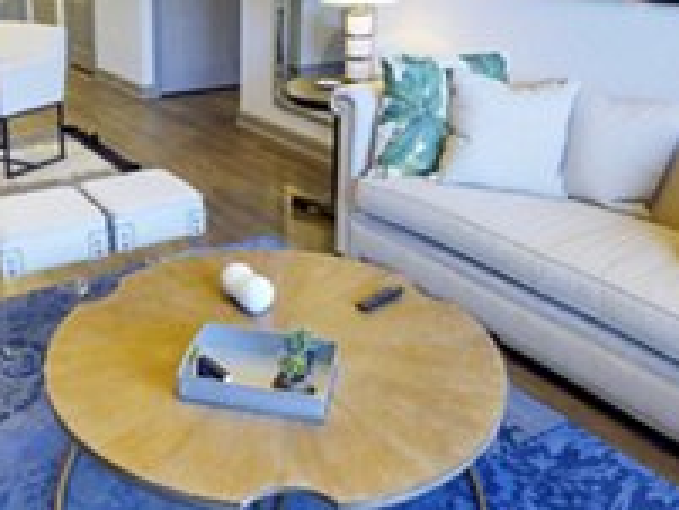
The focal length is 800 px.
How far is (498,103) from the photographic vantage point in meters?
3.06

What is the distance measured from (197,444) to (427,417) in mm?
476

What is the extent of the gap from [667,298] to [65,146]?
3677mm

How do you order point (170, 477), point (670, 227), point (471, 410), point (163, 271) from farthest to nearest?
point (670, 227) > point (163, 271) > point (471, 410) > point (170, 477)

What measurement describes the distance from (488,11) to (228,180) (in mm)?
1665

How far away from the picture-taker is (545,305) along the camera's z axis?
2659 mm

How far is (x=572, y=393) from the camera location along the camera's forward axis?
272 cm

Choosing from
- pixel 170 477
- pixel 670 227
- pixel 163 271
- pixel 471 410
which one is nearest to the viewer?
pixel 170 477

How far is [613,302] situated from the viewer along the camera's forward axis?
2.44 meters

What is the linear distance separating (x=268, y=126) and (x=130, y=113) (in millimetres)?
1205

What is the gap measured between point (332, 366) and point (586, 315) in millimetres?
1057

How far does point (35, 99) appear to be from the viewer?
443cm

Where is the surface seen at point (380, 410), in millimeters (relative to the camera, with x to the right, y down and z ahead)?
(68, 314, 1734)

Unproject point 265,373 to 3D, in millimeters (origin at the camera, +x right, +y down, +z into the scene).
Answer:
(-182, 260, 1840)

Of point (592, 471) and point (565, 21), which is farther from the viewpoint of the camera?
point (565, 21)

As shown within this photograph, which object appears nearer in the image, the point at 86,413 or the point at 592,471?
the point at 86,413

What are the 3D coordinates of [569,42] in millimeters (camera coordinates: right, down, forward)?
(934, -906, 3429)

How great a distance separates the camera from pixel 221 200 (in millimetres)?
4140

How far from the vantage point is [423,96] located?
3.15 meters

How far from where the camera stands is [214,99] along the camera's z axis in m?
6.29

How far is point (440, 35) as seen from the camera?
4.00 meters

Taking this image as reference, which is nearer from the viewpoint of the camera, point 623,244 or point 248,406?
point 248,406

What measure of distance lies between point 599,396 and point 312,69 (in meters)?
3.25
